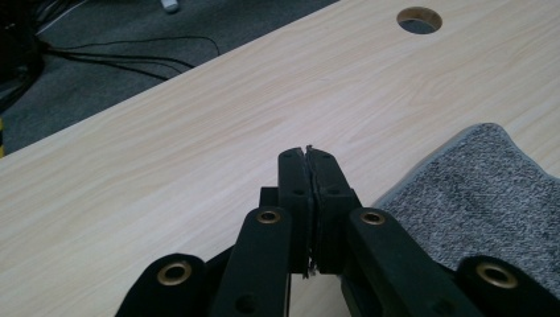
the depth at the spot at (x=66, y=65) in cm?

127.8 cm

the depth at the towel at pixel (x=489, y=192) in cm?

22.5 cm

the depth at the spot at (x=354, y=60) in cm?

30.6 cm

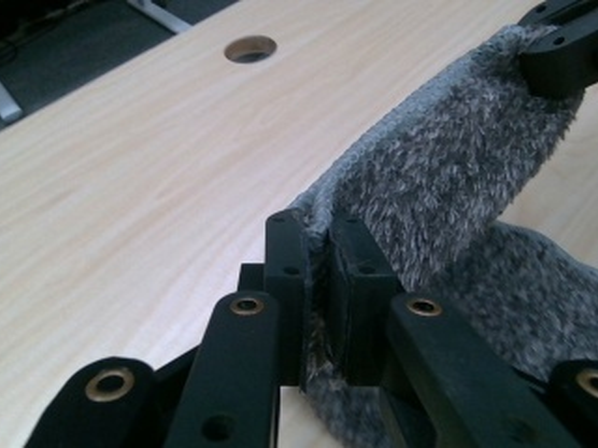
the depth at the spot at (x=369, y=168) in cm?

10.1 cm

the depth at the towel at pixel (x=441, y=176) in cm?

11.1 cm

the depth at the spot at (x=266, y=129) in cm?

30.5 cm

